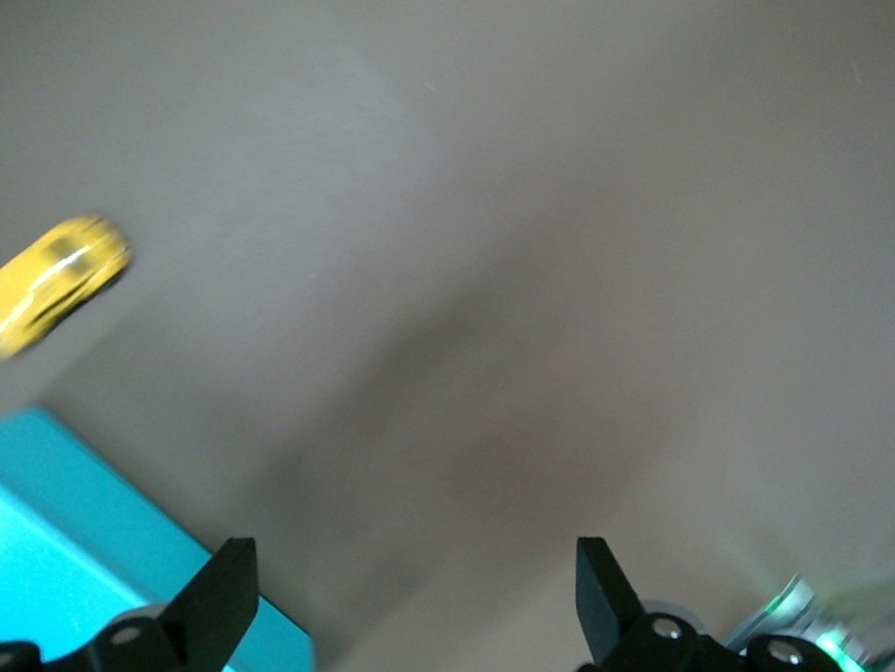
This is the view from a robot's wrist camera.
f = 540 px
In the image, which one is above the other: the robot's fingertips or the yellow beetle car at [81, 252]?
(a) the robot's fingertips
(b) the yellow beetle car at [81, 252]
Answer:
(b) the yellow beetle car at [81, 252]
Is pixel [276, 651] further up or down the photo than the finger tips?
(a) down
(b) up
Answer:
(a) down
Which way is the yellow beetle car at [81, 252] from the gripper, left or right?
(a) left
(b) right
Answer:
(a) left
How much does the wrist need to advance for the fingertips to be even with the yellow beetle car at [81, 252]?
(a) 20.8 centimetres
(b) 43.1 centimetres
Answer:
(a) 20.8 centimetres
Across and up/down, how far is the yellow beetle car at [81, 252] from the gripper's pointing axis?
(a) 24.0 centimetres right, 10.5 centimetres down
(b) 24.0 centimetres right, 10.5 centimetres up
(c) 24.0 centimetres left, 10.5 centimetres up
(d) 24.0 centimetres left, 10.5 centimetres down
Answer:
(c) 24.0 centimetres left, 10.5 centimetres up
